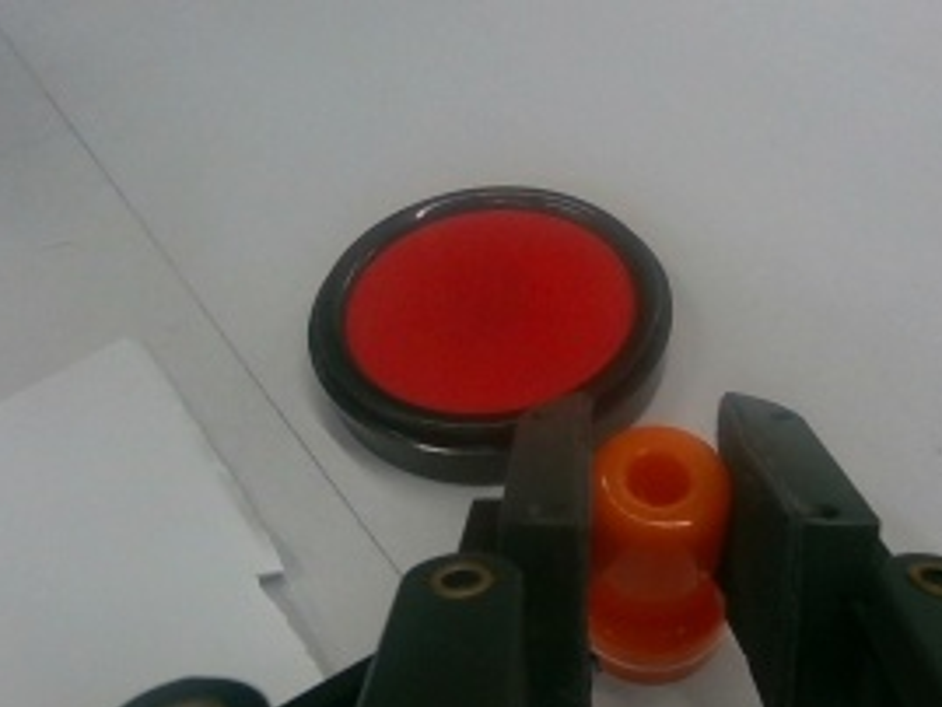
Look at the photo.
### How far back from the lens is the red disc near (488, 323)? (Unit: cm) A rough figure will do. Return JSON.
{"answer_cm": 14}

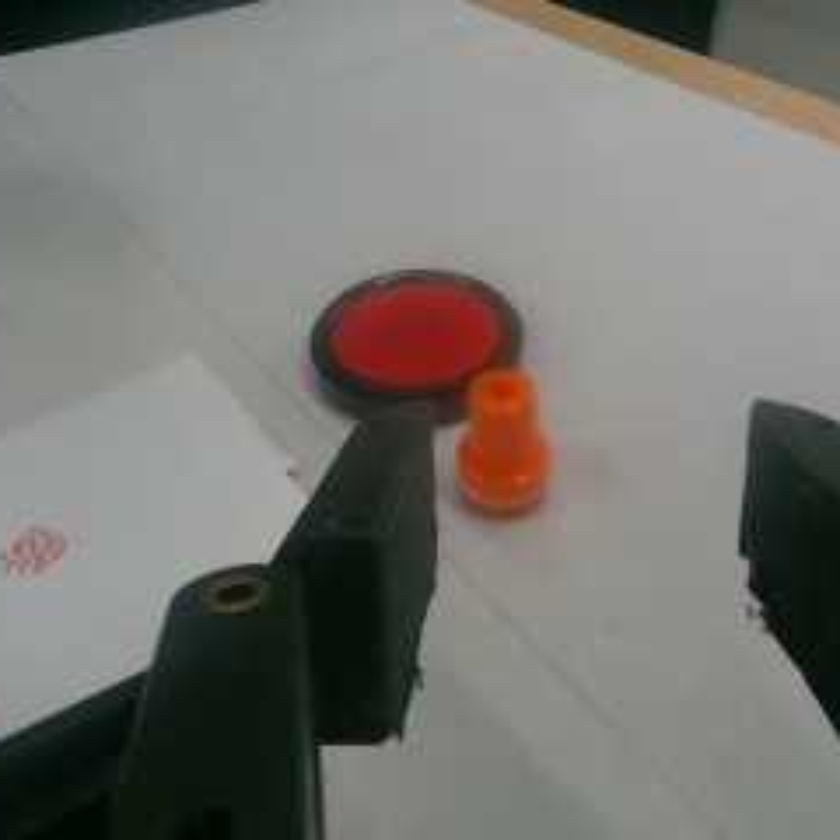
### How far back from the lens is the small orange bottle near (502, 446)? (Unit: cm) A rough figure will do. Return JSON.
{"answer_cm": 20}

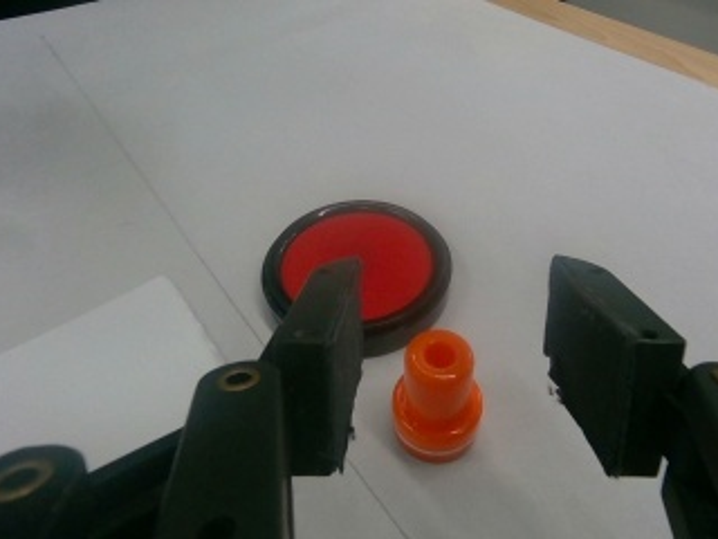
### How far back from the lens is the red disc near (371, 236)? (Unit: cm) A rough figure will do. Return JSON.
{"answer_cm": 19}

